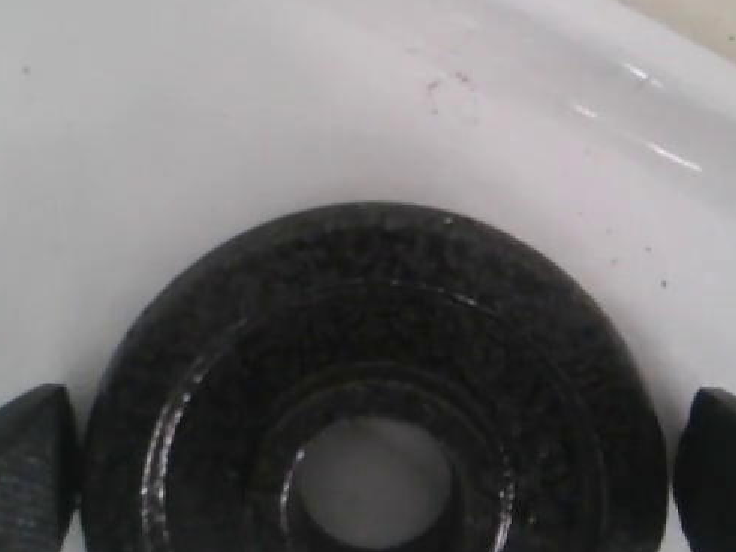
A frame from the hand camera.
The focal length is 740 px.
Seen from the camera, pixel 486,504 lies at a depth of 113 mm.
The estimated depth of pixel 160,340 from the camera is 110 mm.
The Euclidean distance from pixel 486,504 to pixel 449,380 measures 20 mm.
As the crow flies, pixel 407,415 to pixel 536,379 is 20 mm.
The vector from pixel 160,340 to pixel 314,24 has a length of 55 mm.
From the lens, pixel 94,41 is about 117 mm away.
